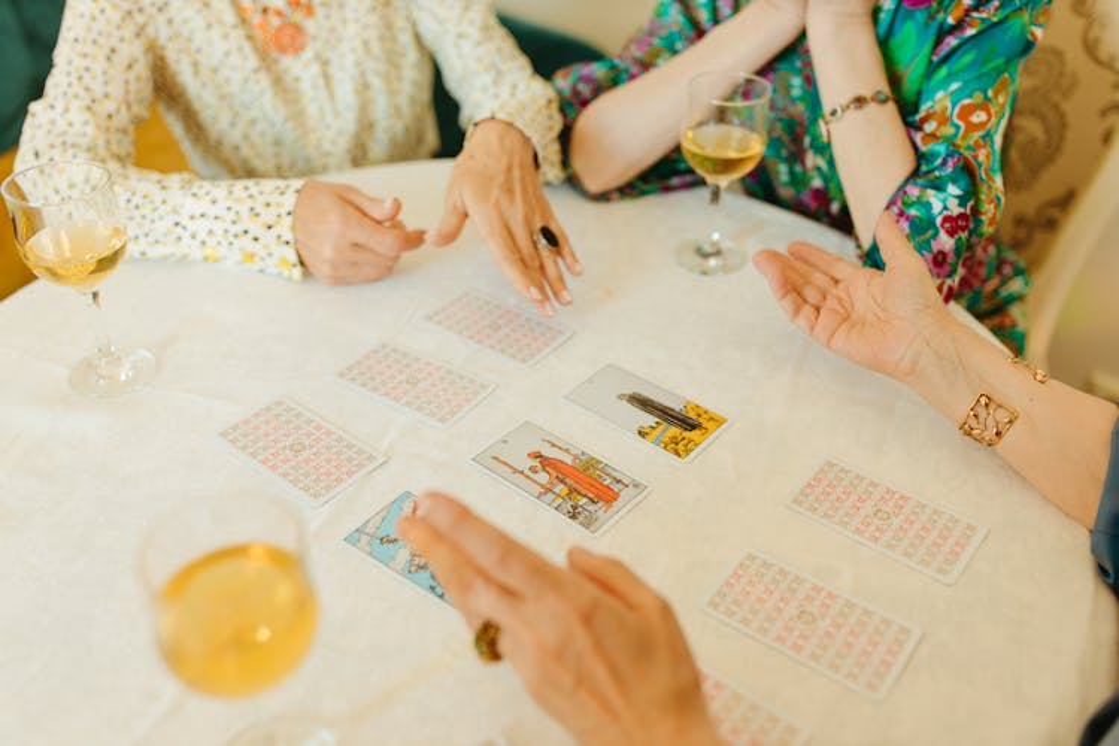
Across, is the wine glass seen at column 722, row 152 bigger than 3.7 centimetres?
yes

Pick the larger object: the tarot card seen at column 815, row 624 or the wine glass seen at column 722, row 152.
wine glass

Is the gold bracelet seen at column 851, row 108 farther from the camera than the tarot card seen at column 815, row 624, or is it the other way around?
gold bracelet

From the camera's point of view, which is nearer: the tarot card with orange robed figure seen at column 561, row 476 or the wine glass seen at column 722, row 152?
tarot card with orange robed figure

